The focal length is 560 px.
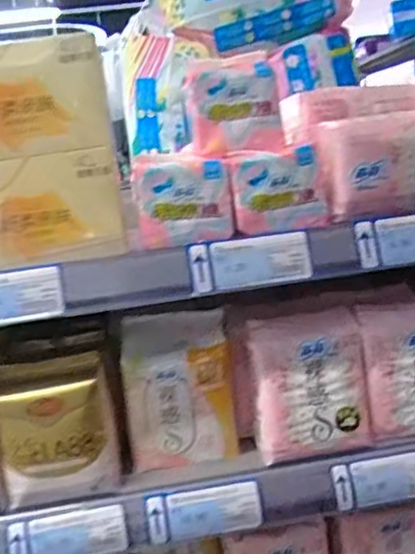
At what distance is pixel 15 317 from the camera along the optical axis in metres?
0.41

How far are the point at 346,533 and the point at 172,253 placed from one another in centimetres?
34.8

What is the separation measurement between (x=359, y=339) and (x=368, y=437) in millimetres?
85

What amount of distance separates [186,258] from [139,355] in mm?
106

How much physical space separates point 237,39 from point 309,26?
0.342 feet

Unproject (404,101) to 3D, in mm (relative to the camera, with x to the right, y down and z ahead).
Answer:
(193, -173, 563)

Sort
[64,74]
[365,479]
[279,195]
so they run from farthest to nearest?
1. [365,479]
2. [279,195]
3. [64,74]

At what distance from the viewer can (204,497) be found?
18.38 inches

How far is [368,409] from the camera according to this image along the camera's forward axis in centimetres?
49.4

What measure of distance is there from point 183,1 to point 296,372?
22.14 inches

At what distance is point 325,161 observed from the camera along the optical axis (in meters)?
0.45

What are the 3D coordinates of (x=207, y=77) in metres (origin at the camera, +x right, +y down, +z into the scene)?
(0.000, -0.155, 0.433)

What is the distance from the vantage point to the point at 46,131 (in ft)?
1.32

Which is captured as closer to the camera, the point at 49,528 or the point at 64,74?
the point at 64,74

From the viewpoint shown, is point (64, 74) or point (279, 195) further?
point (279, 195)

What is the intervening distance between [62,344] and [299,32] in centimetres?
57.4

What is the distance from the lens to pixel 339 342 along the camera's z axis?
1.602 ft

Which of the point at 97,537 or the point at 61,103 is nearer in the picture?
the point at 61,103

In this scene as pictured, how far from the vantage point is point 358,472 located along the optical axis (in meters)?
0.48

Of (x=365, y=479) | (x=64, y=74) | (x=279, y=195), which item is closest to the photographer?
(x=64, y=74)

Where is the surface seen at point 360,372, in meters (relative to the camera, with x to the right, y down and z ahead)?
(0.131, 0.081, 0.492)

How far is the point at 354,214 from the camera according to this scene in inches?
17.77

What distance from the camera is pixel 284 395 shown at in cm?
47.8
